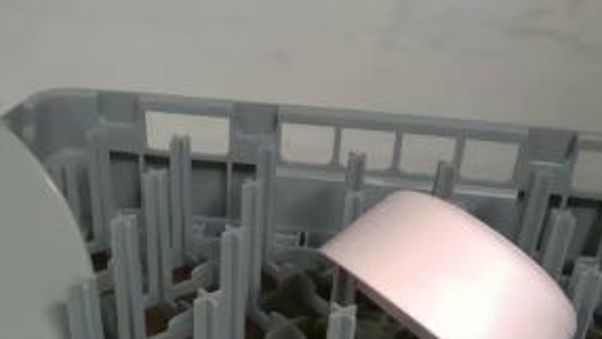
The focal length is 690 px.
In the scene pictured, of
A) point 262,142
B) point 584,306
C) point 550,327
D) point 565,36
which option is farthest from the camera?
point 565,36

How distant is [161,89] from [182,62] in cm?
3.2

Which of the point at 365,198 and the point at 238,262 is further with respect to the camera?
the point at 365,198

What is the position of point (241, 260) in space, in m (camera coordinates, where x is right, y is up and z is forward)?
(-0.029, -0.044, 0.329)

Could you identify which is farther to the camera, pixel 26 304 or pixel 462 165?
pixel 462 165

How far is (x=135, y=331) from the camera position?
354 millimetres

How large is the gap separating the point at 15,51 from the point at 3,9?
37 millimetres

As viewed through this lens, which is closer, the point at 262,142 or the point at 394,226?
the point at 394,226

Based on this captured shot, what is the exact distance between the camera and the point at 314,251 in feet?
1.499

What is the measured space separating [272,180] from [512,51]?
249 mm

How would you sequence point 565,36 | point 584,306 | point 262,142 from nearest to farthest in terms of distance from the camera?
1. point 584,306
2. point 262,142
3. point 565,36

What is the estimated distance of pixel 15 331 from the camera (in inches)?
10.92

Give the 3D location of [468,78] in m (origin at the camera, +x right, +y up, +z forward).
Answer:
(0.138, 0.074, 0.591)

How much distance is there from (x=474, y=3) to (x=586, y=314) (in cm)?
32.0

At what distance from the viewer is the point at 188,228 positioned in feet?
1.484

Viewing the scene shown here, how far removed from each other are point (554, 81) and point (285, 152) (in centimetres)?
24.6

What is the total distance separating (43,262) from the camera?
1.027ft

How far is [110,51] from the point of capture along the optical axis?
60.6 cm

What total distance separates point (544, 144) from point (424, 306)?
0.777 feet

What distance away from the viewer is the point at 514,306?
26.6 cm

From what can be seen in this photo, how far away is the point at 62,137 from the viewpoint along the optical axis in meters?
0.467

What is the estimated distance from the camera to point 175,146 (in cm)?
43.9

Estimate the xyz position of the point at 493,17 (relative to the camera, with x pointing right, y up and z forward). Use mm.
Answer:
(152, 119, 571)
